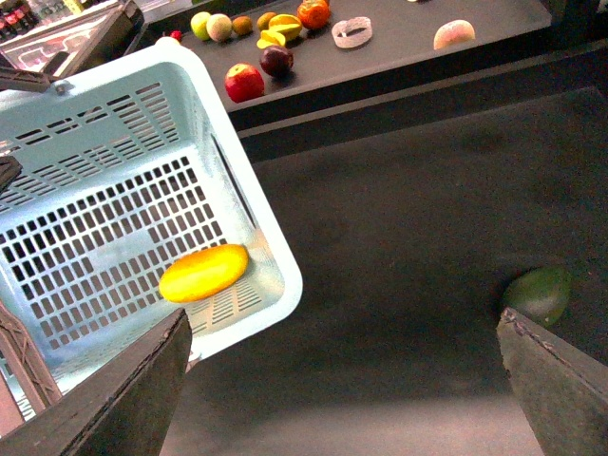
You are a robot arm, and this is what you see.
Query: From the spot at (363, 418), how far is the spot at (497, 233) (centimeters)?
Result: around 31.0 cm
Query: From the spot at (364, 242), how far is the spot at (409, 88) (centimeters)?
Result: around 29.9 cm
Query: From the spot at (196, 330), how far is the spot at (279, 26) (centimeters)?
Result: around 96.7 cm
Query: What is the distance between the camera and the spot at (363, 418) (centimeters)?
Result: around 44.2 cm
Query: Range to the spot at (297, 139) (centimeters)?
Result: around 73.2 cm
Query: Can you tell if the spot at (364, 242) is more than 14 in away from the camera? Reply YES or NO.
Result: YES
